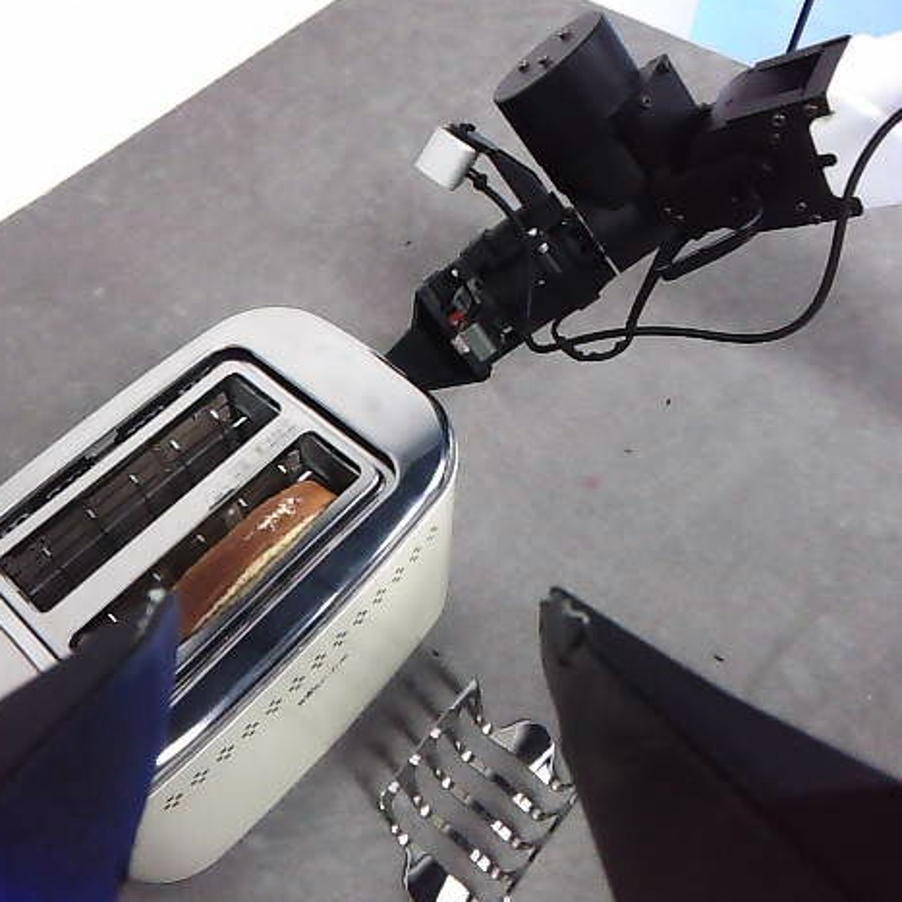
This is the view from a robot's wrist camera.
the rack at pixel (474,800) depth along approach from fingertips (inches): 10.7
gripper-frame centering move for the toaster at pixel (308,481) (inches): left: 1.0, down: 3.4
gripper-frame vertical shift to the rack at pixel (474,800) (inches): down: 11.2
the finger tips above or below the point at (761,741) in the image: above
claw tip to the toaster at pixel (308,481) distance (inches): 10.8
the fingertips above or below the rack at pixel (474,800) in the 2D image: above
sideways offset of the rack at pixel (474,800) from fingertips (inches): right: 2.5
